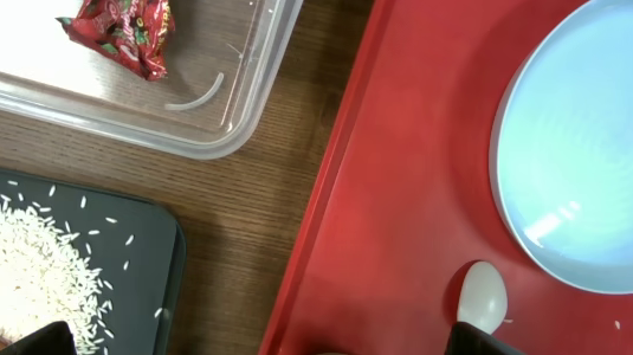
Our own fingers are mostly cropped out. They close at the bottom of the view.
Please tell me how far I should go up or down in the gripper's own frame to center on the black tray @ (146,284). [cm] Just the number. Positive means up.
-7.4
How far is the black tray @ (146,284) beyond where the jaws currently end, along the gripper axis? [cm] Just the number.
11.9
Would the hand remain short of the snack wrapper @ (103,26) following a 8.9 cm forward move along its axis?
yes
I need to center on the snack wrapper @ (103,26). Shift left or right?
left
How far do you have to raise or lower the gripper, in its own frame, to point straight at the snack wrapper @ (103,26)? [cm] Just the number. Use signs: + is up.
6.9
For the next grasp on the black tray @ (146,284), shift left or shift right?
left
